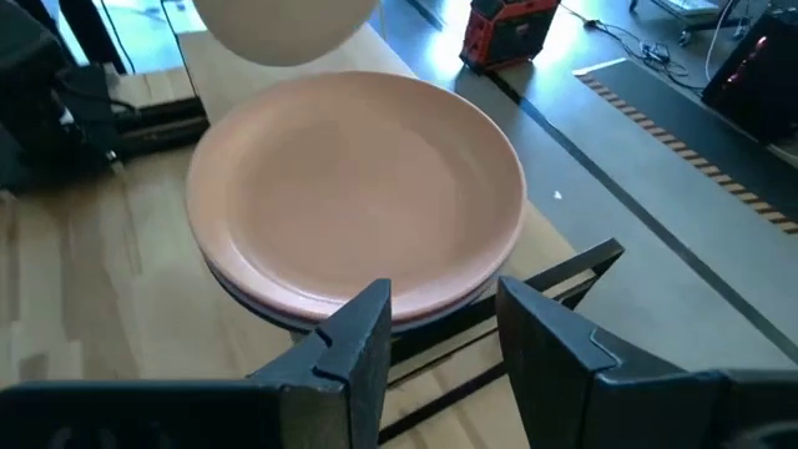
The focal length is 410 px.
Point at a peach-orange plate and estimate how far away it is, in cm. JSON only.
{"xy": [358, 187], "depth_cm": 26.9}
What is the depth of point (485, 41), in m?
2.201
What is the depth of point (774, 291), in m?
1.601
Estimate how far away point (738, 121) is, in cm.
236.6
